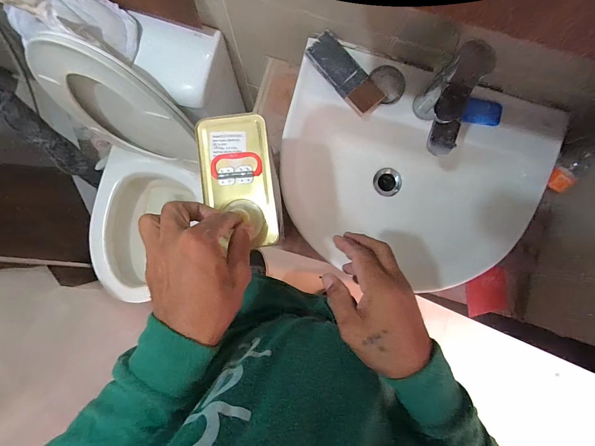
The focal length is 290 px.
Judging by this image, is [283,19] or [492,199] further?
[283,19]

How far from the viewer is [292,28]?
67.2 centimetres

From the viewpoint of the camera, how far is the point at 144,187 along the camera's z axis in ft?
3.62

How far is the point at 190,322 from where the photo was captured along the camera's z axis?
0.24 metres

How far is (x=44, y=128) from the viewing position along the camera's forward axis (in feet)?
2.55

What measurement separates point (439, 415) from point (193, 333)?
0.765 feet

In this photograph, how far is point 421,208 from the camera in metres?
0.63

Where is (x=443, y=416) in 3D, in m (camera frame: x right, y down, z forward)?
(0.133, 0.177, 0.266)

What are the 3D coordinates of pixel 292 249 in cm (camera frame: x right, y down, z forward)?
(-1.1, 5.6, 61.9)

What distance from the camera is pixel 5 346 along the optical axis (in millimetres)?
556

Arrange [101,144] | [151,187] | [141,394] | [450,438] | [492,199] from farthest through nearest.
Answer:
[101,144] → [151,187] → [492,199] → [450,438] → [141,394]

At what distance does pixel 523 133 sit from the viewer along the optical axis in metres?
0.51

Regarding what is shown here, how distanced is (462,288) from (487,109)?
1.147 ft

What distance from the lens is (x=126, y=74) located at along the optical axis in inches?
21.38

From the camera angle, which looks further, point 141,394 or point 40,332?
point 40,332

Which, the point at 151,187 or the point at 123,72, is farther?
the point at 151,187

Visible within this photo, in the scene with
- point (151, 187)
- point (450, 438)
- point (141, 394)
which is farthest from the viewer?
point (151, 187)

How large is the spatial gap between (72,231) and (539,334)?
140.7cm

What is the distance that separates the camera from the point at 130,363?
0.24 meters

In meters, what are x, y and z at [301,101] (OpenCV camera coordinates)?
(0.008, -0.217, 0.519)

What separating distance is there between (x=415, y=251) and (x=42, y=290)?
0.87 metres

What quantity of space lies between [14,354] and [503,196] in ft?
3.18

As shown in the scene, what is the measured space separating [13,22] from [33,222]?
0.66 m
